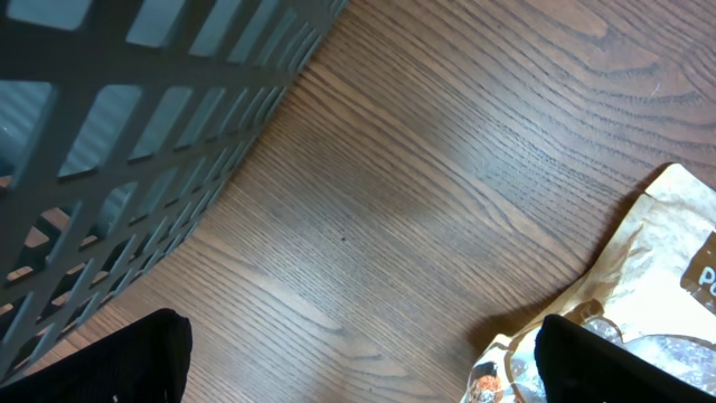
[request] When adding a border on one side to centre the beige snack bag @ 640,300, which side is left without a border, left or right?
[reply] Left
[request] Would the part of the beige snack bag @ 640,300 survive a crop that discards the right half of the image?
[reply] No
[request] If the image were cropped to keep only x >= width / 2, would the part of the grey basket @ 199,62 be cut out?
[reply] Yes
